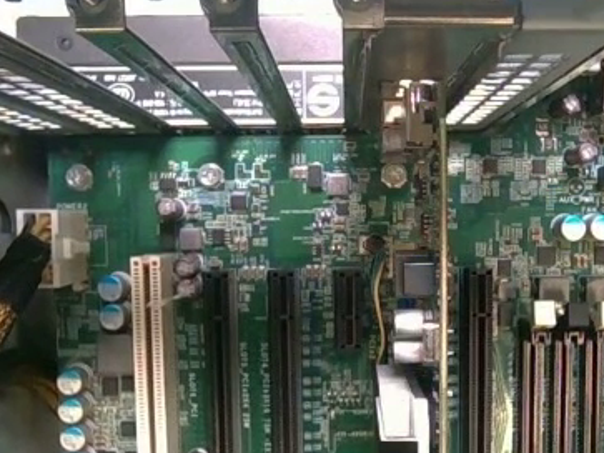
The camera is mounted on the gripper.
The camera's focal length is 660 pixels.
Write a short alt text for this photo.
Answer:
Inside of an open computer case
How much more depth does the motherboard at <245, 202> have than the surface at <413, 323>? Answer in cm. A rough figure will do. Reply in plain English.
Answer:
Along the optical axis, the motherboard at <245, 202> lies beyond the surface at <413, 323> by 6 cm.
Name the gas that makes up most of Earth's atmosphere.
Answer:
Nitrogen
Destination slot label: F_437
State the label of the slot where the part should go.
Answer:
The part should go in the slot labelled F_437.
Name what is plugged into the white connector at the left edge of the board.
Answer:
A black-sleeved cable
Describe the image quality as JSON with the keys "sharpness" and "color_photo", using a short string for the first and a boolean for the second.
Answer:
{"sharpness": "slightly soft", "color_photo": true}
